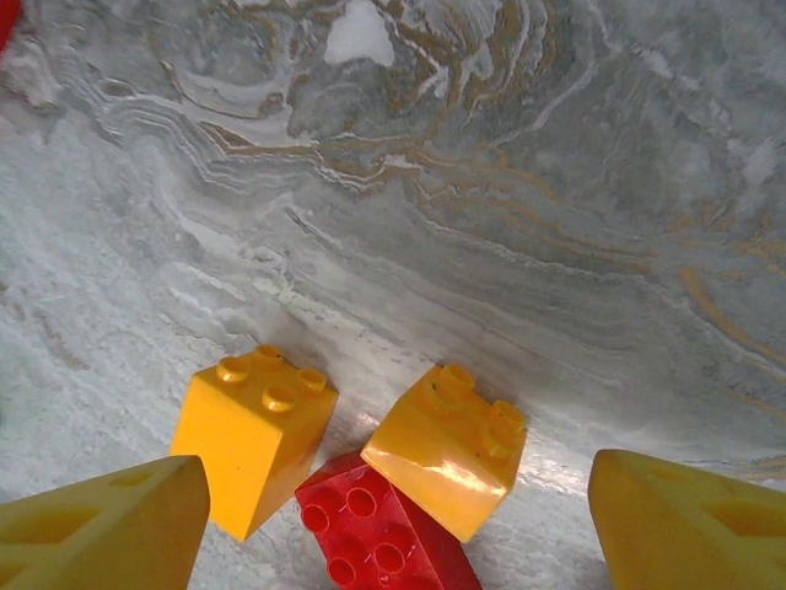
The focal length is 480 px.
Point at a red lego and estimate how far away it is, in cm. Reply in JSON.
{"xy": [377, 540], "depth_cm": 13.0}
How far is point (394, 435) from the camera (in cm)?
11.1
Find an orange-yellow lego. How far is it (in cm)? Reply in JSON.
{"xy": [448, 448], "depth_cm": 10.6}
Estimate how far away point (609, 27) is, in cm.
11.2
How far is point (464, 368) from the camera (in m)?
0.135
